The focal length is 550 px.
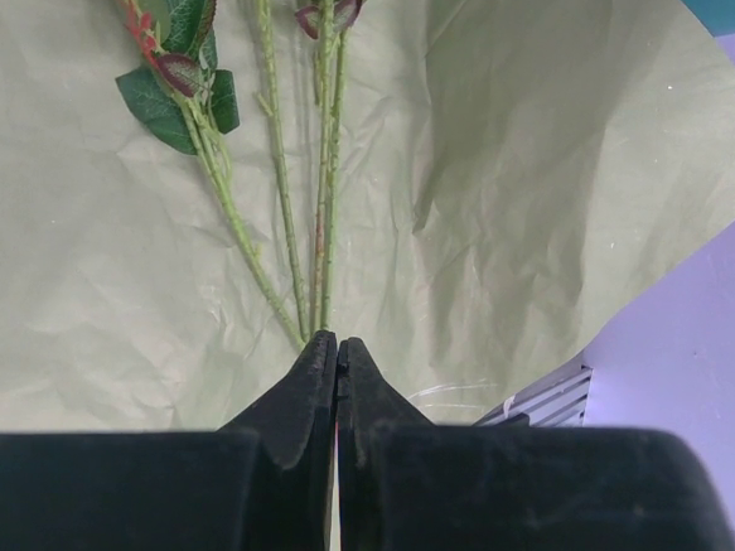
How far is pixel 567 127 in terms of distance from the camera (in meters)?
0.363

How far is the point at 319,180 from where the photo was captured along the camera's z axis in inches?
14.07

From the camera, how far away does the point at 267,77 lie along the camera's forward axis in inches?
12.32

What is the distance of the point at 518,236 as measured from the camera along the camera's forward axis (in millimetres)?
420

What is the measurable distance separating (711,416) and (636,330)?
0.143 m

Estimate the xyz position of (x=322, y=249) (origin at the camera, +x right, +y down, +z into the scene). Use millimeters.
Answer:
(-32, -18, 375)

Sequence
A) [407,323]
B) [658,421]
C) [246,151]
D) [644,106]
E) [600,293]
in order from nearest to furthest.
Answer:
1. [246,151]
2. [644,106]
3. [600,293]
4. [407,323]
5. [658,421]

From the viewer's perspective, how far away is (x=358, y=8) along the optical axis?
1.091ft

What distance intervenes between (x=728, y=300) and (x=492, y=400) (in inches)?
16.65

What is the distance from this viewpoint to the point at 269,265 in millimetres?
350

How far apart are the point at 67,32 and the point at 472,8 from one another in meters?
0.259

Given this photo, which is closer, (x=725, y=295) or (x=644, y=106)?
(x=644, y=106)

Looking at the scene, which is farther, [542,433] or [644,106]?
[644,106]

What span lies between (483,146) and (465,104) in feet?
0.112

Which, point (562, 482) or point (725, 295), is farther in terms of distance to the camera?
point (725, 295)

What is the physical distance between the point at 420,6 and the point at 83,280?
30.1 cm

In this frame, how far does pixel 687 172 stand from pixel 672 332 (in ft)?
1.505

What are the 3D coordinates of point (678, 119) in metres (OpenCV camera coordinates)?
(0.200, -0.101, 0.357)

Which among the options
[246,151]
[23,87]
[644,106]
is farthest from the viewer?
[644,106]

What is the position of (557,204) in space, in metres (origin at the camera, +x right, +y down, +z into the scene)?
(0.135, -0.050, 0.393)

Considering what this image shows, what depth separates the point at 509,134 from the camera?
383 mm

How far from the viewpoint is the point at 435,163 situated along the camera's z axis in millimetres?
434

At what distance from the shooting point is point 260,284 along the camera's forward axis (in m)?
0.344
